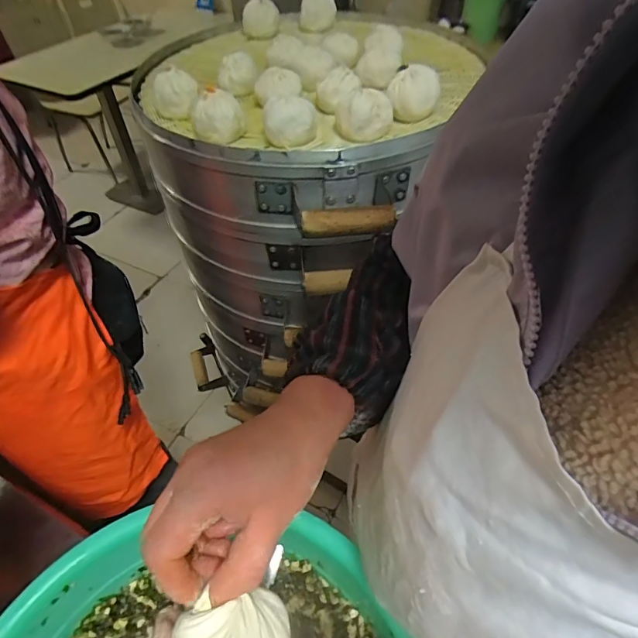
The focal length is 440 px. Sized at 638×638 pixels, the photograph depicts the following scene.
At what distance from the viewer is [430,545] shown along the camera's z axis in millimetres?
207

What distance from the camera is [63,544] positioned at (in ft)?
1.763

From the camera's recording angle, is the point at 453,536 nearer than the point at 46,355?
Yes

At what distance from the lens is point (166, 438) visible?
1.444 metres

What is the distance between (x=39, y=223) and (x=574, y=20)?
1.741 feet

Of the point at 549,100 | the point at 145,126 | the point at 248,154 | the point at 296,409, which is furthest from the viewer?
the point at 145,126

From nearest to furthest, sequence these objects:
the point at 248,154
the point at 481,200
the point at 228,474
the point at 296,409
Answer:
the point at 481,200 → the point at 228,474 → the point at 296,409 → the point at 248,154

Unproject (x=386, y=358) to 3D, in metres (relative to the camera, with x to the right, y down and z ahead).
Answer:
(0.047, 0.027, 0.301)

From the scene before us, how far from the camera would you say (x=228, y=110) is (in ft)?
1.668

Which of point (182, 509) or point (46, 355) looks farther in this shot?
point (46, 355)

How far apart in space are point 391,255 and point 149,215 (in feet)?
6.778

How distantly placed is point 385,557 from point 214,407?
127.3 centimetres

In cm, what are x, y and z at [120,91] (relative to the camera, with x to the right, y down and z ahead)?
(-91.7, -104.9, 201.8)

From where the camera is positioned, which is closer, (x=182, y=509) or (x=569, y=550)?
(x=569, y=550)

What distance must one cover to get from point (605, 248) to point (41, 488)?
2.737ft

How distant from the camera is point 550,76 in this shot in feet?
0.602

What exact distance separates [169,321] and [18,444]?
121.3cm

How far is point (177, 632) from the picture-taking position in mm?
219

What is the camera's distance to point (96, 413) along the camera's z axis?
0.664m

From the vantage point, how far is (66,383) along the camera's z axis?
0.603 meters

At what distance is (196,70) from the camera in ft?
2.329

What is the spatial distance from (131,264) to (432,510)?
1.956m

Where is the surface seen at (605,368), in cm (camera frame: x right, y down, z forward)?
(10.8, 1.9, 16.5)
